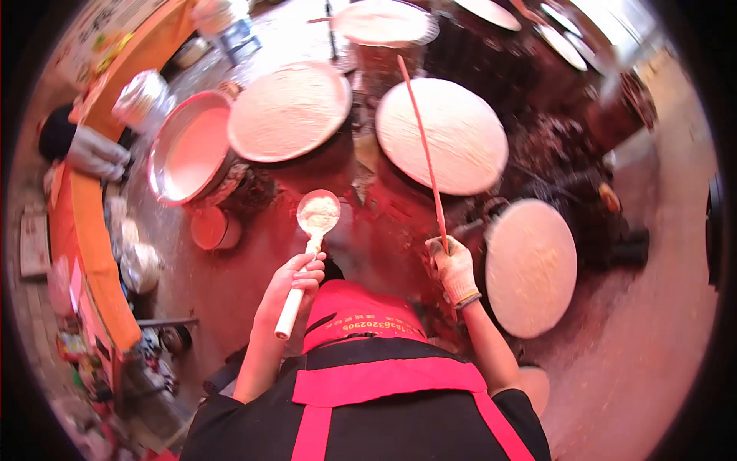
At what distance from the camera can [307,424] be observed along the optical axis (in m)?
0.15

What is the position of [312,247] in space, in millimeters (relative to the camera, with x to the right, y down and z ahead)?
(-93, 26, 416)

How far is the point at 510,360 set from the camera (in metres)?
0.32

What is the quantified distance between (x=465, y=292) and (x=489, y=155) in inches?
16.21

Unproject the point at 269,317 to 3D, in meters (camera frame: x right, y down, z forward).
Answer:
(-0.134, 0.119, 0.299)

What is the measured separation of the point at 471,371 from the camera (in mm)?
246

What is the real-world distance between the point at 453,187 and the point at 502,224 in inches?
6.38

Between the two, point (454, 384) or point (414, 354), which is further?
point (414, 354)

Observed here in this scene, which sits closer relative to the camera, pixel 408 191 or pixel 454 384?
pixel 454 384

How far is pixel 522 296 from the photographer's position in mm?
509

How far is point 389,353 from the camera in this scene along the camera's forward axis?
0.829 feet

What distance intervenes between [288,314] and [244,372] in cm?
14.5

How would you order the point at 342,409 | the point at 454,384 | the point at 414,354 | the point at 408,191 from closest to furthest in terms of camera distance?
the point at 342,409 → the point at 454,384 → the point at 414,354 → the point at 408,191

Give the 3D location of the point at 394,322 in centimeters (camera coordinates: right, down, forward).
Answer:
(6.0, 18.0, 44.9)

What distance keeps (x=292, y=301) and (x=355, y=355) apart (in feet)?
0.38

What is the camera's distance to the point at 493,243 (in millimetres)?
532

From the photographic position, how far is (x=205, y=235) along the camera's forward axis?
113.7cm

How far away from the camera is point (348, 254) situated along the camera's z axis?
1.34 m

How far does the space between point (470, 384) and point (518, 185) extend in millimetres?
1400

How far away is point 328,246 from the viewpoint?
1.30 m

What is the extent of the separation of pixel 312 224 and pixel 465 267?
0.31 meters

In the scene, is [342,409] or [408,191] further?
[408,191]

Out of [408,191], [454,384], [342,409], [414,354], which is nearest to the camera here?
[342,409]
